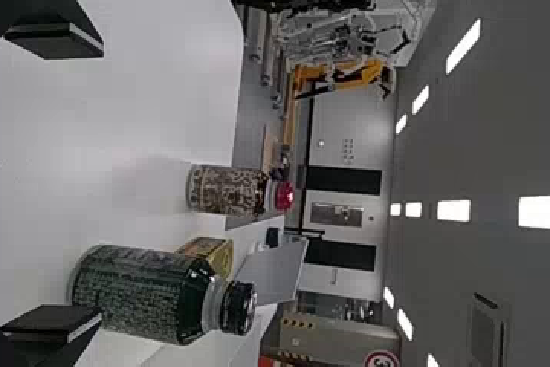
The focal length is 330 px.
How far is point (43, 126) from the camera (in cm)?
21.5
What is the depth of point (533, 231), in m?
2.942
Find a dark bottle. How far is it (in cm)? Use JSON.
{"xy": [141, 292], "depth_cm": 23.2}
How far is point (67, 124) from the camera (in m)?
0.234
